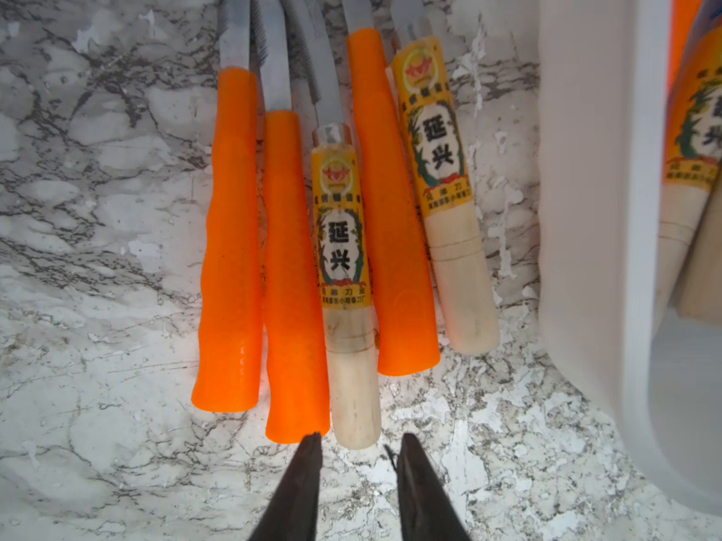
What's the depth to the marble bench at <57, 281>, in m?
0.145m
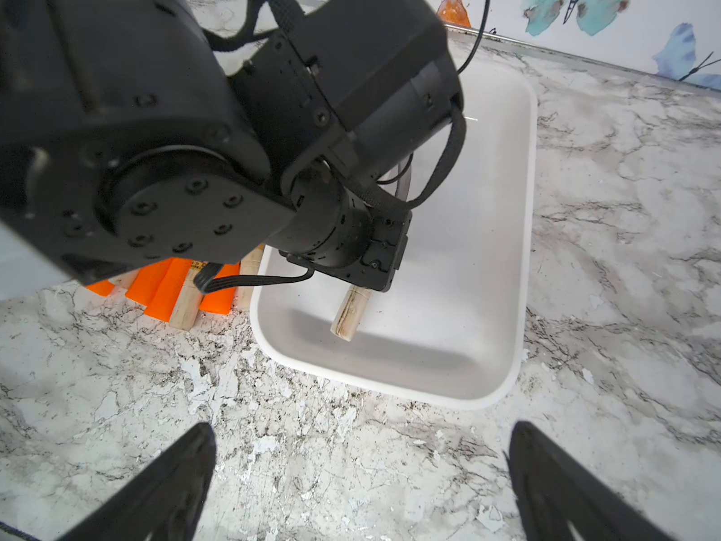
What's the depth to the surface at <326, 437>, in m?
0.316m
